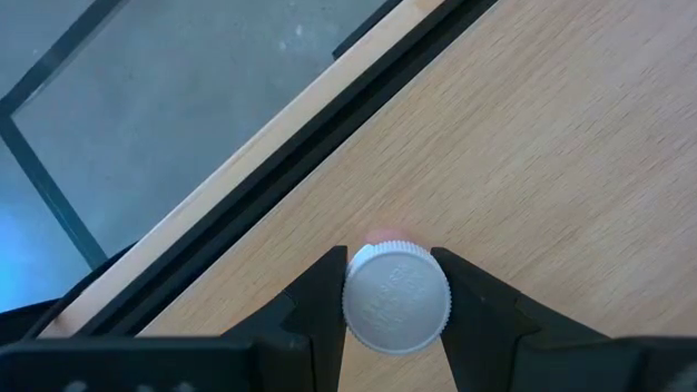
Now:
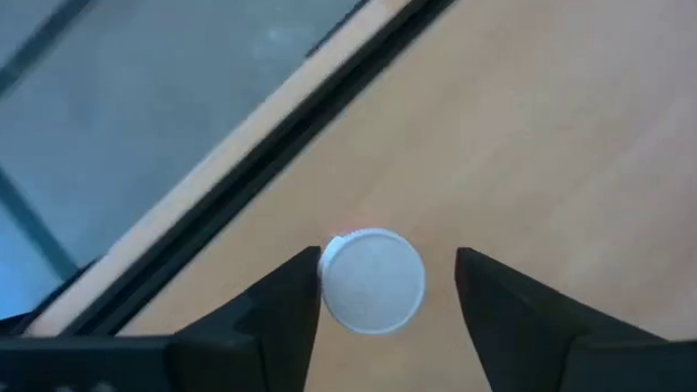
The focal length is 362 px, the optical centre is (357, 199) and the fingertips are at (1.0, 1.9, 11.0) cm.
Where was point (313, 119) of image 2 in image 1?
[341, 120]
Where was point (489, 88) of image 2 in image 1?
[525, 95]
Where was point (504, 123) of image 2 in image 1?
[540, 132]
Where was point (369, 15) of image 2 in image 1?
[399, 15]
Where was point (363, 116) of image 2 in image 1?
[393, 119]
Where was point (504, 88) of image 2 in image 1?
[542, 95]
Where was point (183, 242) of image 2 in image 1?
[210, 235]
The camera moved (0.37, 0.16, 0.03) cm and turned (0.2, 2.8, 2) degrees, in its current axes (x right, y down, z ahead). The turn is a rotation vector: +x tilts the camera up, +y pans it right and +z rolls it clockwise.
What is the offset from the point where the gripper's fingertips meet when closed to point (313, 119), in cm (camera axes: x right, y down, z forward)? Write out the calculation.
Match in image 1: (341, 120)
Lens distortion: small
Without the rotation = (341, 120) rotated by (-0.2, -2.8, -2) degrees = (321, 122)
Parallax in x = 321 − 313 = 8 px, too small to triangulate
Estimated depth ≈ 18.2 cm
Right of the camera = (x − centre x) × depth ÷ focal length = (313 − 357) × 18.2 ÷ 362 = -2.2 cm
Down from the camera = (y − centre y) × depth ÷ focal length = (119 − 199) × 18.2 ÷ 362 = -4.0 cm
Offset = (right, down, depth) − fingertips = (-2.2, -4.0, 18.2) − (1.0, 1.9, 11.0) = (-3.2, -5.9, 7.2) cm
Between the fingers? no
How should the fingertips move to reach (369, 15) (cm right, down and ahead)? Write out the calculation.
Match in image 1: (399, 15)
Lens distortion: small
Without the rotation = (399, 15) rotated by (-0.2, -2.8, -2) degrees = (375, 16)
Parallax in x = 375 − 369 = 6 px, too small to triangulate
Estimated depth ≈ 19.1 cm
Right of the camera = (x − centre x) × depth ÷ focal length = (369 − 357) × 19.1 ÷ 362 = 0.6 cm
Down from the camera = (y − centre y) × depth ÷ focal length = (15 − 199) × 19.1 ÷ 362 = -9.7 cm
Offset = (right, down, depth) − fingertips = (0.6, -9.7, 19.1) − (1.0, 1.9, 11.0) = (-0.4, -11.6, 8.1) cm
Between the fingers? no
